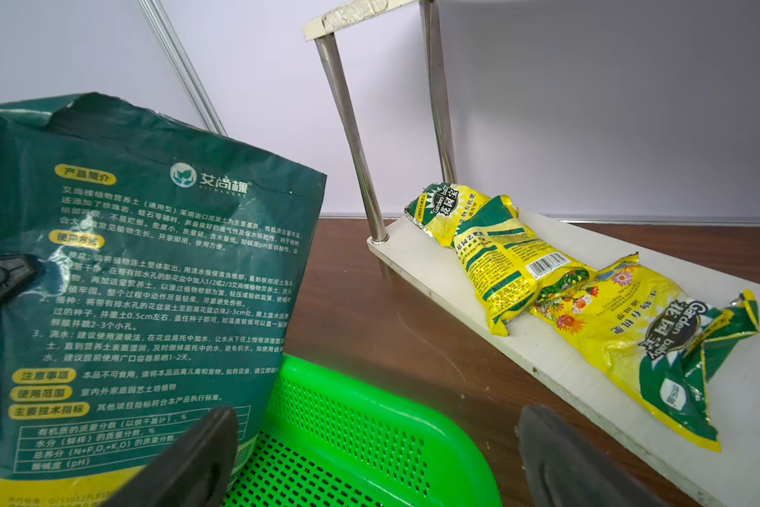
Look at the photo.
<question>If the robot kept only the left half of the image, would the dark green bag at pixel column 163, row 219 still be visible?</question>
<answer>yes</answer>
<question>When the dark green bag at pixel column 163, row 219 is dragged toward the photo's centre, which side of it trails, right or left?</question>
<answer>left</answer>
